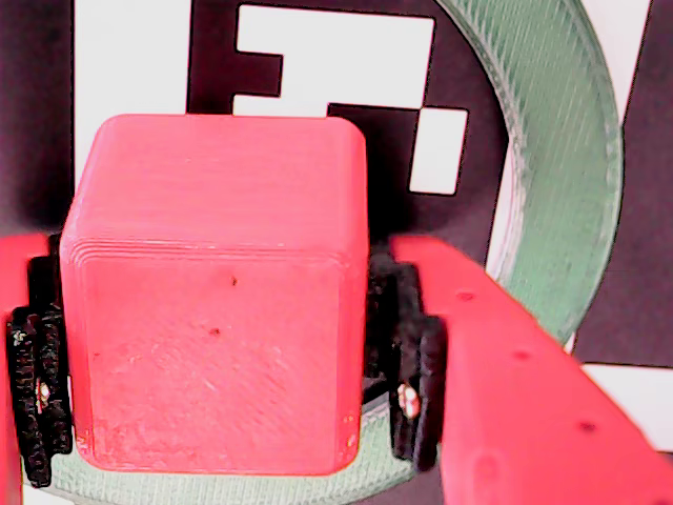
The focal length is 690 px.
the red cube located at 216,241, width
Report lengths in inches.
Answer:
1.9 inches
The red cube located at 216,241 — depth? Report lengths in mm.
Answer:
104 millimetres
